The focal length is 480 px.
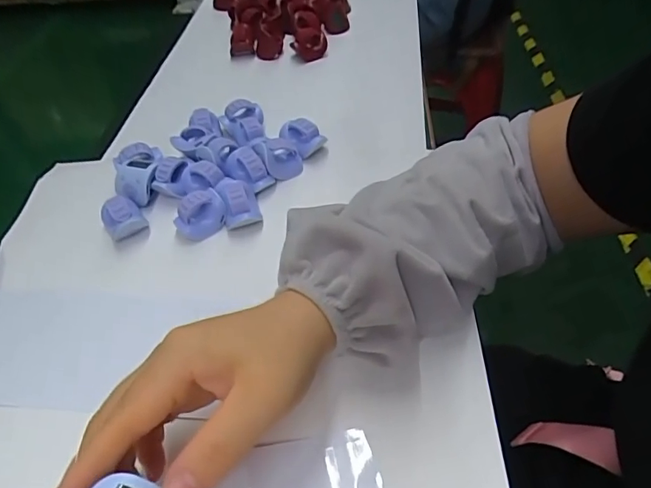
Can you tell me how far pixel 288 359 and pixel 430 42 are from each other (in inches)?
40.30

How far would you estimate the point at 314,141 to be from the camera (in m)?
0.429

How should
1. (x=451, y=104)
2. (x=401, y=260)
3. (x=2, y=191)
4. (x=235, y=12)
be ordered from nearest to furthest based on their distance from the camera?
(x=401, y=260)
(x=235, y=12)
(x=2, y=191)
(x=451, y=104)

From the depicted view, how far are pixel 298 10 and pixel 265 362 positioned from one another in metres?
0.519

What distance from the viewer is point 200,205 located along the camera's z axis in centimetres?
37.5

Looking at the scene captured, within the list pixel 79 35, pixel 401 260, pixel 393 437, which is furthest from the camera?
pixel 79 35

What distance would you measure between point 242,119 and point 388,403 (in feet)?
0.952

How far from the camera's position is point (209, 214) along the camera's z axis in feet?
1.247

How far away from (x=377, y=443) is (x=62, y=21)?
3.115ft

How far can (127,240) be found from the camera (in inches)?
15.29

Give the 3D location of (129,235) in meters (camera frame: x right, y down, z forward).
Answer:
(-0.158, -0.007, 0.386)

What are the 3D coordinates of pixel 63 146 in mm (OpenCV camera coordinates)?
(-699, -260, 1277)

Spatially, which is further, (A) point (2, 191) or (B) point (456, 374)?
(A) point (2, 191)

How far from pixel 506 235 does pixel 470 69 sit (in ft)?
3.077

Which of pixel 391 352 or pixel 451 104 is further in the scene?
pixel 451 104

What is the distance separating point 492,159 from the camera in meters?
0.313

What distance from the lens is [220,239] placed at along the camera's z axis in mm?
387

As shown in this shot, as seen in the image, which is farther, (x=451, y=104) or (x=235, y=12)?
(x=451, y=104)

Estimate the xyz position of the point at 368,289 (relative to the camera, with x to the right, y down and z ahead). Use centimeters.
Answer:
(2.2, 2.4, 25.0)

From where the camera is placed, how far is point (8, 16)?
88.5 cm

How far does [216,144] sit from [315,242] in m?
0.197

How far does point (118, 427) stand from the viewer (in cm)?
19.9

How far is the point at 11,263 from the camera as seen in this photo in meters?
0.382
